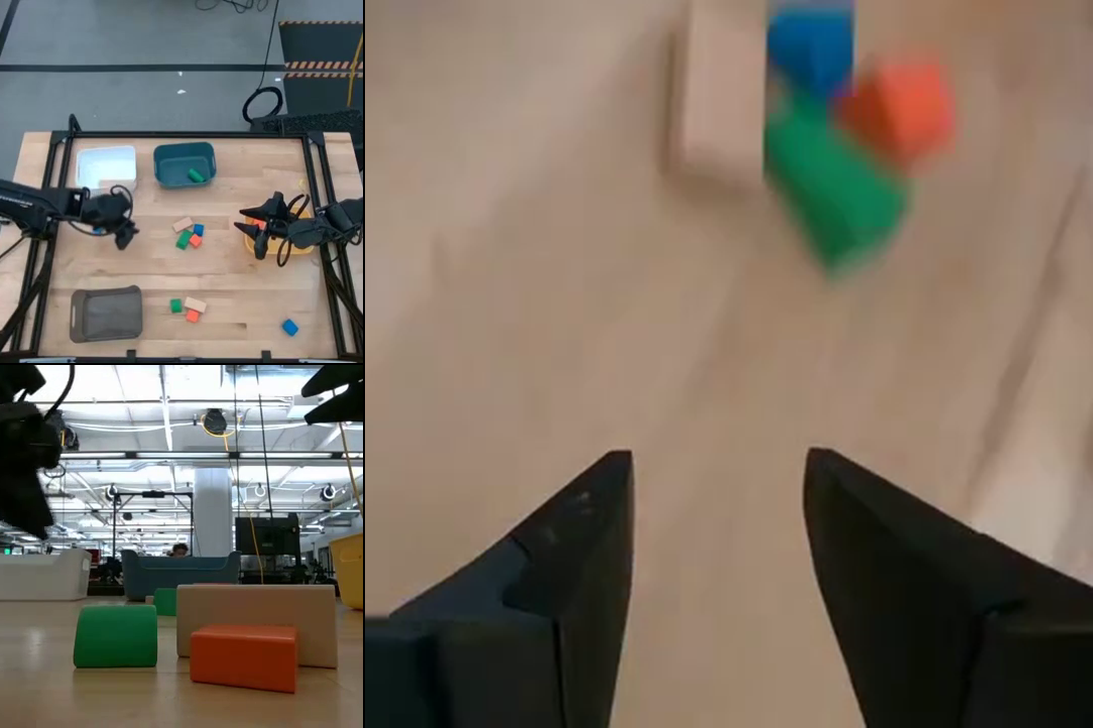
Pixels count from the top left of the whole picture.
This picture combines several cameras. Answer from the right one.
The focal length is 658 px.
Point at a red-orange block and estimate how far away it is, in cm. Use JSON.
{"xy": [904, 106], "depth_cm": 21.7}
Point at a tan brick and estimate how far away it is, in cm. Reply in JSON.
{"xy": [719, 111], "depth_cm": 20.5}
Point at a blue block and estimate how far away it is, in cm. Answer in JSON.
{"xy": [810, 41], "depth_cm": 22.6}
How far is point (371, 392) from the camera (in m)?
0.163
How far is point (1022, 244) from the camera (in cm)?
26.6
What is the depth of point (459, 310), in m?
0.175
